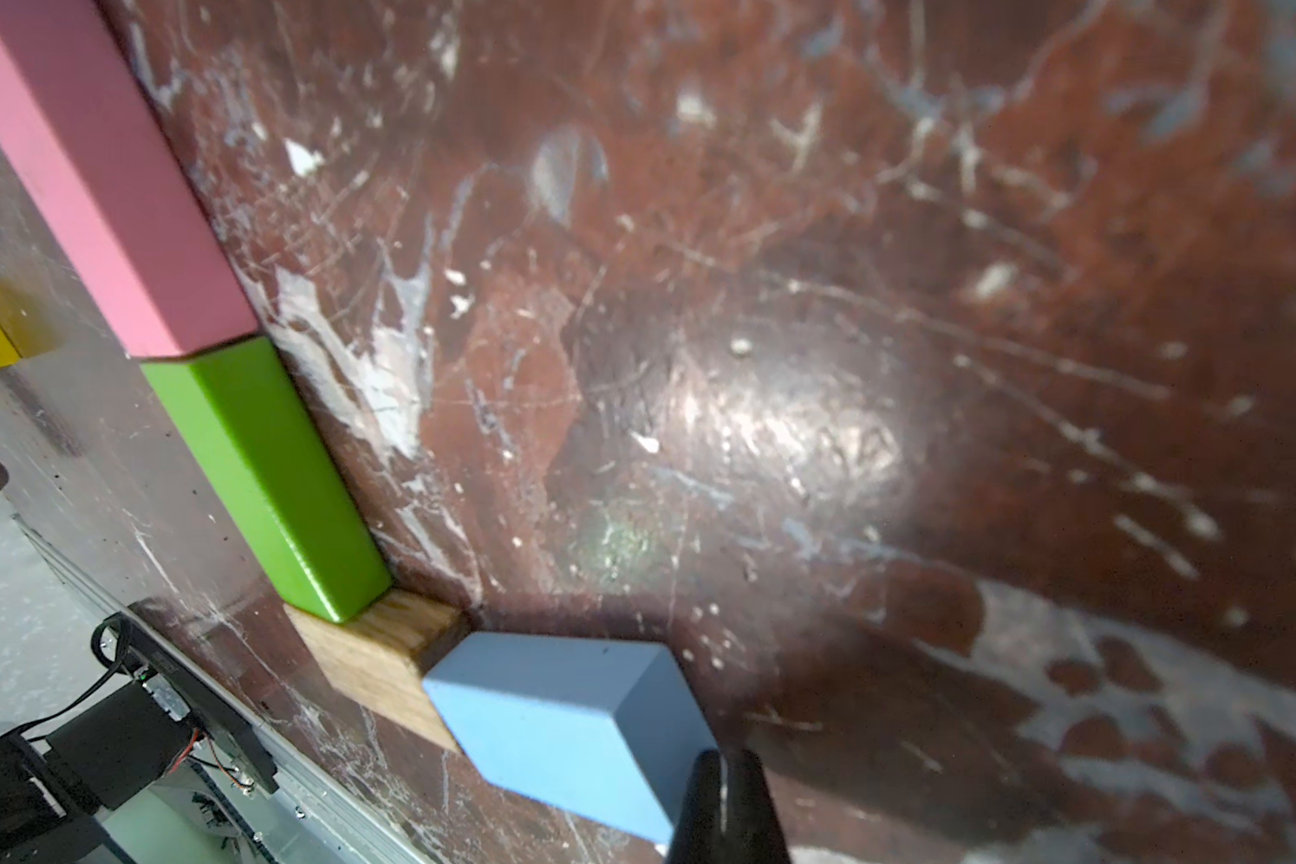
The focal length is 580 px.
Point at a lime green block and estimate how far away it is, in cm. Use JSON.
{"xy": [230, 399], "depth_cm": 11.4}
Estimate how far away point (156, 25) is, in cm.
9.2
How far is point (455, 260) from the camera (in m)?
0.082
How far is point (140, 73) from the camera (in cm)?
10.1
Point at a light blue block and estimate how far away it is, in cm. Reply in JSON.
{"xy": [576, 724], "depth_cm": 9.4}
